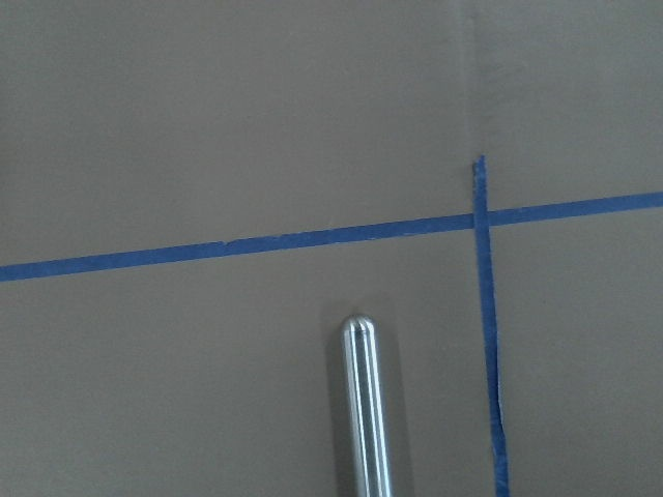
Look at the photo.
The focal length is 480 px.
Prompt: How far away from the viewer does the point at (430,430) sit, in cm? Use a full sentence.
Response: The depth of the point at (430,430) is 32.6 centimetres.

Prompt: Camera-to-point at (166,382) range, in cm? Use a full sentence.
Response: From the viewpoint of this photo, the point at (166,382) is 31.8 centimetres away.

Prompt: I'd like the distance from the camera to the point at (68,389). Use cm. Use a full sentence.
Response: Relative to the camera, the point at (68,389) sits at a depth of 31.5 centimetres.

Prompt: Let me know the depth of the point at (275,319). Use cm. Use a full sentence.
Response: Seen from the camera, the point at (275,319) lies at a depth of 31.7 centimetres.

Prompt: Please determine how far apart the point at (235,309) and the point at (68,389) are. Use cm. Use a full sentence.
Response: Measured point to point, the point at (235,309) and the point at (68,389) are 12.2 centimetres apart.

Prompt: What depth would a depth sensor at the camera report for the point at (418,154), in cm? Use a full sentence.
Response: Measured from the camera, the point at (418,154) is 31.4 centimetres away.

